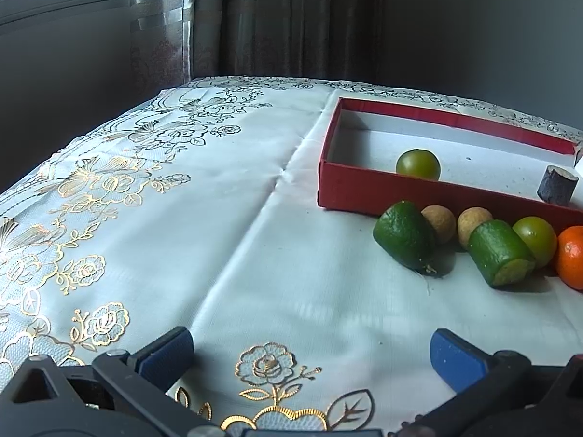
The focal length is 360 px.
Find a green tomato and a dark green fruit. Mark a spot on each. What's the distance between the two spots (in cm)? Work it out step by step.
Green tomato: pixel (417, 162), depth ≈ 25.1 cm
Dark green fruit: pixel (404, 232), depth ≈ 19.3 cm
Difference across the image ≈ 6.0 cm
Depth difference = 25.1 - 19.3 = 5.8 cm
Straight-line distance = √(difference across the image² + depth difference²) = √(6.0² + 5.8²) = 8.3 cm
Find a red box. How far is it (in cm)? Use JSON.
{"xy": [350, 184], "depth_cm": 22.9}
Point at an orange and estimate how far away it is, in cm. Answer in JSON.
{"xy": [581, 260], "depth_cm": 17.8}
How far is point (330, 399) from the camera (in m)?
0.132
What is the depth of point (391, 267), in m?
0.201
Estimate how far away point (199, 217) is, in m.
0.233
